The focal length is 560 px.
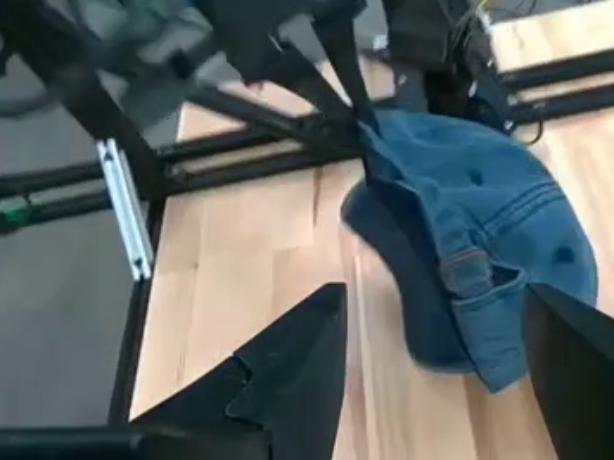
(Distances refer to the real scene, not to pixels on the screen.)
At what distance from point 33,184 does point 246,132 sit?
0.288 m

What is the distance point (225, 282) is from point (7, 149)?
2182mm

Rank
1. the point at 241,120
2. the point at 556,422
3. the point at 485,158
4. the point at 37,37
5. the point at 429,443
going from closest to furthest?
the point at 556,422 < the point at 485,158 < the point at 429,443 < the point at 37,37 < the point at 241,120

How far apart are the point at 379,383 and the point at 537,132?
1.061 ft

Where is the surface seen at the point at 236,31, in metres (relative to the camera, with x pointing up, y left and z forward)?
(0.090, 0.031, 0.258)

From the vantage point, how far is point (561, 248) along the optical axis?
0.986 ft

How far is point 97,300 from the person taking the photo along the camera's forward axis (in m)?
1.840

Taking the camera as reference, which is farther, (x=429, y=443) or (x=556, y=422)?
(x=429, y=443)

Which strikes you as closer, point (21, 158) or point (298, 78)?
point (298, 78)

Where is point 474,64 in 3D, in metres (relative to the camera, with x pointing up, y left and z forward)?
(0.189, -0.192, 0.613)

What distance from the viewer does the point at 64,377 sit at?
1.721 metres

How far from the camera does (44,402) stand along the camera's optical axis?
169.4cm

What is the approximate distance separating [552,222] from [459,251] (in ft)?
0.198

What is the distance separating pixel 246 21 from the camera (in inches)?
9.98

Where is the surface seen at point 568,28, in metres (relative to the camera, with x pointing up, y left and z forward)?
(0.255, -0.329, 0.658)

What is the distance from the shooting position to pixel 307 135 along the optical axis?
622 mm

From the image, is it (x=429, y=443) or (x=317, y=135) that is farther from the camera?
(x=317, y=135)

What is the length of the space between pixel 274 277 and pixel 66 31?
30.0cm

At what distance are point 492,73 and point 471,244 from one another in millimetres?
405

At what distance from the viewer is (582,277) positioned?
30.2cm

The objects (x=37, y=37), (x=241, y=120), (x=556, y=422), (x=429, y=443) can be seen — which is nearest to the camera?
(x=556, y=422)

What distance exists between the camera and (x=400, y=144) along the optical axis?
11.99 inches

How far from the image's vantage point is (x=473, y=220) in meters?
0.297
